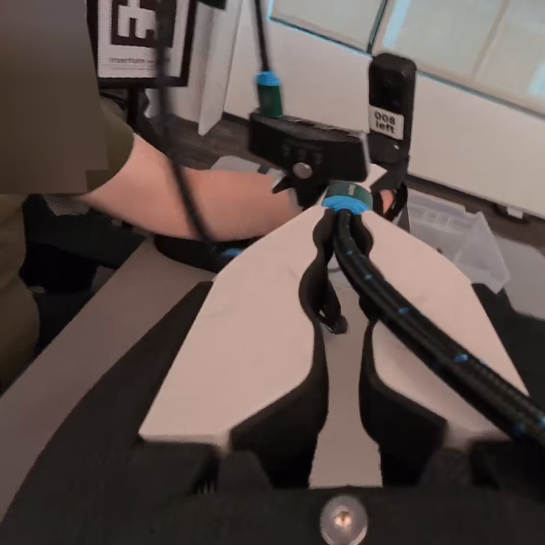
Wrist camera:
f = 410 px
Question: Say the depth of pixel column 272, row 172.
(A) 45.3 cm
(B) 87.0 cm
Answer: B

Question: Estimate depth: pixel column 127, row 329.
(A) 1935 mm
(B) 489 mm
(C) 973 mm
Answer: B

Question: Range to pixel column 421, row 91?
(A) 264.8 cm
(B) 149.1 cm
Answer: A

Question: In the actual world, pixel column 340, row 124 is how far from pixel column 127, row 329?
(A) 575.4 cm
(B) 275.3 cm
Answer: B

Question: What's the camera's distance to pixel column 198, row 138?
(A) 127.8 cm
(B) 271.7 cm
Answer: B

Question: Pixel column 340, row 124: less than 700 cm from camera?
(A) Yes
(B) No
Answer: A

